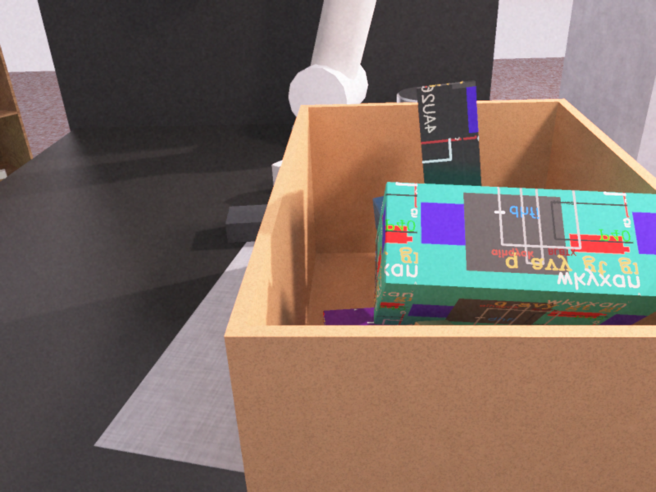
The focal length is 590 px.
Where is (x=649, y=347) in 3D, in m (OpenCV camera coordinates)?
(0.138, 0.044, 0.254)

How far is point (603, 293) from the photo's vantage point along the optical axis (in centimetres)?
32.4

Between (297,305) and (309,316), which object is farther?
(309,316)

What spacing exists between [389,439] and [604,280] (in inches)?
5.85

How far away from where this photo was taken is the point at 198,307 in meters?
0.585

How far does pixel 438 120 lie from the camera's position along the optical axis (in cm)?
38.0

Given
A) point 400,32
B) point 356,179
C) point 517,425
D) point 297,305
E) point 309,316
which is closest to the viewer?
point 517,425

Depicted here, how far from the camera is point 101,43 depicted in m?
1.068

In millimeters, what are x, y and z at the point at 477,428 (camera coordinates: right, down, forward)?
(71, 87, 282)

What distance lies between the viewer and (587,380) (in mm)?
264

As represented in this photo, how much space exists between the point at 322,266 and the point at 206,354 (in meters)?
0.173

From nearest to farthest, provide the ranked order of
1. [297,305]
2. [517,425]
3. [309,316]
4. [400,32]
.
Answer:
[517,425], [297,305], [309,316], [400,32]

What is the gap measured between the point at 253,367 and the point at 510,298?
15.7 cm

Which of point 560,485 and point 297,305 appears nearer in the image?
point 560,485

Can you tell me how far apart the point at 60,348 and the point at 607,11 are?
201.0 cm

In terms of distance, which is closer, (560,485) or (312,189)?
(560,485)

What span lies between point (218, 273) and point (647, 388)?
18.21 inches

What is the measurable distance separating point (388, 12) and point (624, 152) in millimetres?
673

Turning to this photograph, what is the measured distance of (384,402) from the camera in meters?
0.277

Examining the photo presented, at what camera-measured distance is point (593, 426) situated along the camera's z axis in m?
0.277

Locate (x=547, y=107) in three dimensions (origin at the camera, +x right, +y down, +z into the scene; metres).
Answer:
(0.214, -0.135, 0.576)

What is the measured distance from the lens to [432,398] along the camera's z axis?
274 mm

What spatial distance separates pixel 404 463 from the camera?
0.969 feet
